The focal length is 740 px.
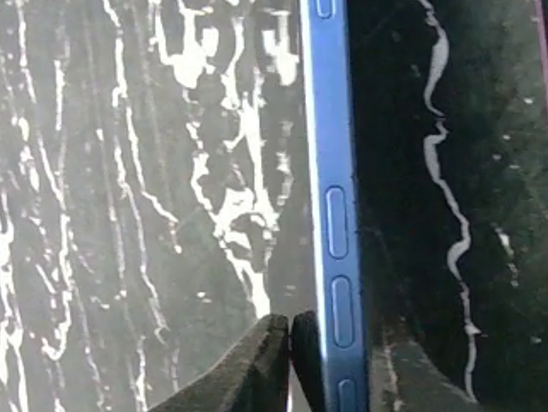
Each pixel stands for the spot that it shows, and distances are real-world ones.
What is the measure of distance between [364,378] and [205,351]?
0.13 m

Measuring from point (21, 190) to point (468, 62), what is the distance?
0.25 meters

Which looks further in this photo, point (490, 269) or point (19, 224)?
point (19, 224)

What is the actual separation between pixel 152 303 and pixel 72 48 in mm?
98

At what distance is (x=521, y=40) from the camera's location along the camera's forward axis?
0.14m

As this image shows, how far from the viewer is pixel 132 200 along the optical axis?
26.8 cm

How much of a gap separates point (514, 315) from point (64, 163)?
0.690 ft

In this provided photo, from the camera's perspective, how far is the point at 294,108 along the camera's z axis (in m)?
0.19

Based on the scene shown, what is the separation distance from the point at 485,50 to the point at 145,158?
140 mm

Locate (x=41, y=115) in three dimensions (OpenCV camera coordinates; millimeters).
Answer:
(-93, -36, 316)

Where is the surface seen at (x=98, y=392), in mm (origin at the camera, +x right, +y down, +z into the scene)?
(-73, 79, 318)

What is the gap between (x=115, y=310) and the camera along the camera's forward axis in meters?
0.29

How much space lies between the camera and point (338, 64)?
119 mm

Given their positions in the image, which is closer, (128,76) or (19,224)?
(128,76)

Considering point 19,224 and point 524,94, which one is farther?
point 19,224

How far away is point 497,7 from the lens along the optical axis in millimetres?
141

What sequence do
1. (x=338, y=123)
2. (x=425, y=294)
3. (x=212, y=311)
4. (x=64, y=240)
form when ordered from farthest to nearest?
(x=64, y=240) > (x=212, y=311) > (x=425, y=294) > (x=338, y=123)

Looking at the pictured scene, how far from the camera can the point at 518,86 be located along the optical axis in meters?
0.14

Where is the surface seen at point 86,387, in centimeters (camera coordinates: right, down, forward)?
(-8.0, 7.9, 32.7)

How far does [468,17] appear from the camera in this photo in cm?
14.6

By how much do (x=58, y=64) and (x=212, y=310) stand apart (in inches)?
4.76

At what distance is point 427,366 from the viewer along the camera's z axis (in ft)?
0.35

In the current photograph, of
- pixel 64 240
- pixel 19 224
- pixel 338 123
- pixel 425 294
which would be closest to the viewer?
pixel 338 123
